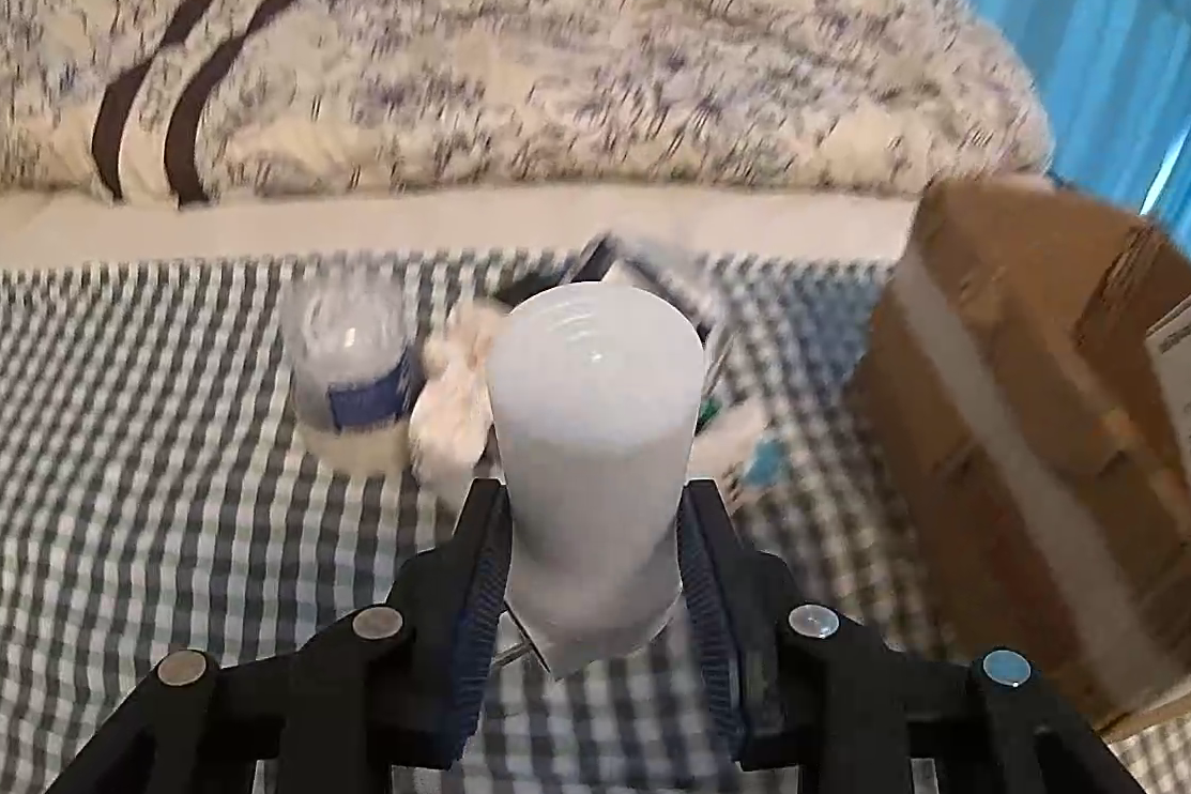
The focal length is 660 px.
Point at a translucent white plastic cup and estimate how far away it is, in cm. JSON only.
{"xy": [592, 445], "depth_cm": 8.8}
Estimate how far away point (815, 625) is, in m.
0.076
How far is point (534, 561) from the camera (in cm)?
11.2
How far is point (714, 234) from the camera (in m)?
0.524
